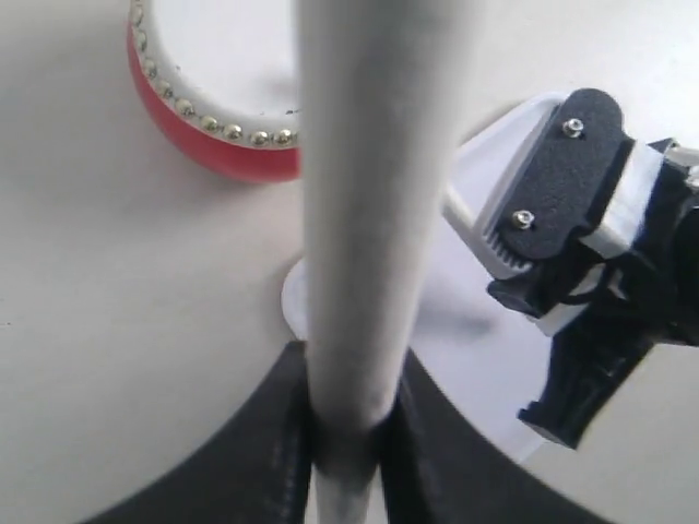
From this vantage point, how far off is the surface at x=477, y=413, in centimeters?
36.6 cm
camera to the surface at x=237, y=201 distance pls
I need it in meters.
0.345 m
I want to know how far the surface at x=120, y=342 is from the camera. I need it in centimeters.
32.8 cm
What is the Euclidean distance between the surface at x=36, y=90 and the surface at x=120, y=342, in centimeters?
16.0 cm
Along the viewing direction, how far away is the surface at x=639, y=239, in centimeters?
20.0 cm
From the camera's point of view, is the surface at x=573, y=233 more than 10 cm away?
yes
